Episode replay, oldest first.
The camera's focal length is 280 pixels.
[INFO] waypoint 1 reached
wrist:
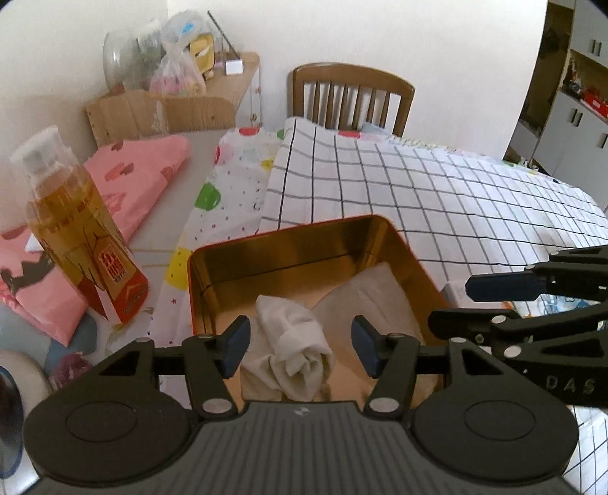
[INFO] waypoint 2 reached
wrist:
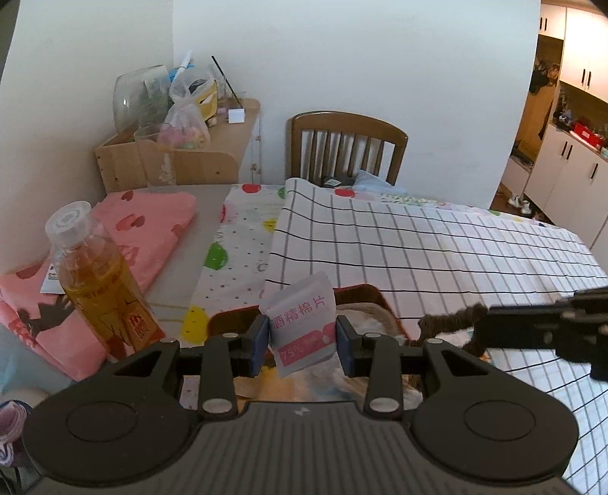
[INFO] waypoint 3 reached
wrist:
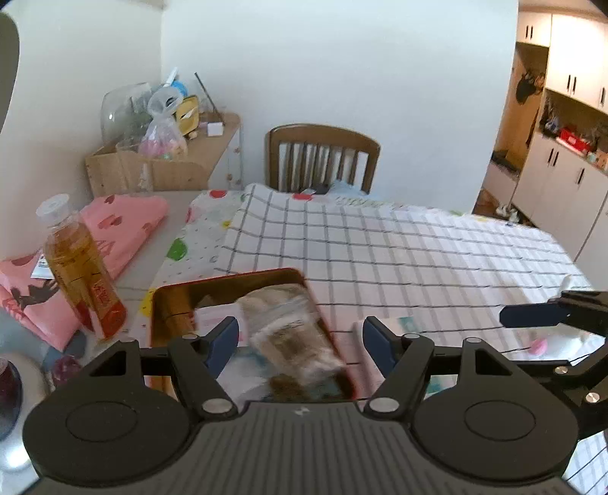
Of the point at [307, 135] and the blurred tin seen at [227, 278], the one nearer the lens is the blurred tin seen at [227, 278].
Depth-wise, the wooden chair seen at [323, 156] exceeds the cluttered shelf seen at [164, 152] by 21.3 in.
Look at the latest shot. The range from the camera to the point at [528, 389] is 2.0 in.
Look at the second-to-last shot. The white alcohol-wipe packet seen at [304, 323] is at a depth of 5.8 in.
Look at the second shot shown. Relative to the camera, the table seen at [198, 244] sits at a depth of 16.7 in.
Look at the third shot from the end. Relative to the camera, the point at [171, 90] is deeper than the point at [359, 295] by 9.6 in.
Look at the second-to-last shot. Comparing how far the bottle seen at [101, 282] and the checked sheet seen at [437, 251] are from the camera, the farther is the checked sheet.
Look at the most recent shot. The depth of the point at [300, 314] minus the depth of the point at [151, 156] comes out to -11.5 in.
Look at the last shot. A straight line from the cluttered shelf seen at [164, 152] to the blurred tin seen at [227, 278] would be 19.4 in long.
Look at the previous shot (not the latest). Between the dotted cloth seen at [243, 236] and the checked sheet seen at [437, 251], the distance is 12.9 in.
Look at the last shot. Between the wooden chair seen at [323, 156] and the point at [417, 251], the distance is 31.4 in.
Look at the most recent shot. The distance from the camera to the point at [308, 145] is 45.6 in.
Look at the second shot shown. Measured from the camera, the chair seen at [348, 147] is 43.7 in away.
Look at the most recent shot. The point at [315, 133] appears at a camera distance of 42.5 in.
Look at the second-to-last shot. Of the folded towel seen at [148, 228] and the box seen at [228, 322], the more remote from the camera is the folded towel.
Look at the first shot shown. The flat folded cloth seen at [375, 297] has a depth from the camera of 9.2 in.
